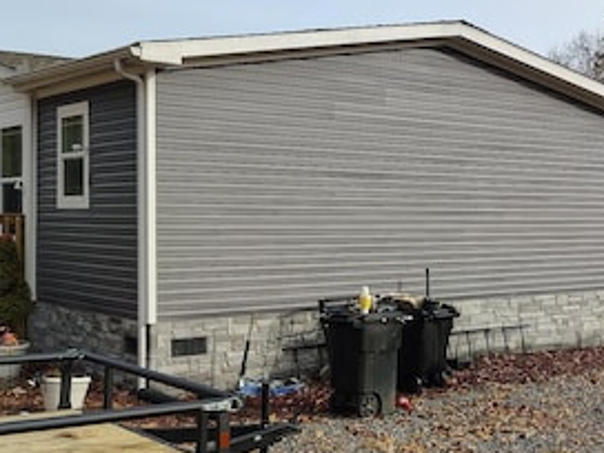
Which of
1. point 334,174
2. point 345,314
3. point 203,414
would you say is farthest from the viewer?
point 334,174

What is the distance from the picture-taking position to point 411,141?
34.4ft

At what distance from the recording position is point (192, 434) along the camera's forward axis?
4.70 m

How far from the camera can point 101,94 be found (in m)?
9.75

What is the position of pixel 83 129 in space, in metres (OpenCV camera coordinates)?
(-2.23, -1.00, 10.12)

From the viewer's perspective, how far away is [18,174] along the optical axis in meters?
11.7

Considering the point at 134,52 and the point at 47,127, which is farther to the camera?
the point at 47,127

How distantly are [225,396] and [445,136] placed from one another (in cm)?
714

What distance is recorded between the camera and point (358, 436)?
23.8ft

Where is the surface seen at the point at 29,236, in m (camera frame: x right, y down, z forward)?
(-3.05, 0.11, 11.18)

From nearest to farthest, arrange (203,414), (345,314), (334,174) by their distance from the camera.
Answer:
(203,414) → (345,314) → (334,174)

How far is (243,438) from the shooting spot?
14.9 ft

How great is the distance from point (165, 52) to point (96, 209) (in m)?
2.02

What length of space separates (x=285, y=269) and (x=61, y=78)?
305 cm

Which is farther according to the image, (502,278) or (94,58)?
(502,278)

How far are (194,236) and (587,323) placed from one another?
560 centimetres

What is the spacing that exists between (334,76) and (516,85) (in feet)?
8.70

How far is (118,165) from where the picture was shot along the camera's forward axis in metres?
9.42

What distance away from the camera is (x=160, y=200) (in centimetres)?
899

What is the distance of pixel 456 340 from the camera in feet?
35.2

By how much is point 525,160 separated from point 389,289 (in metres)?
2.55

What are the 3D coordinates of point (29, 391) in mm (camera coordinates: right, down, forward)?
(-2585, 1597, 9491)
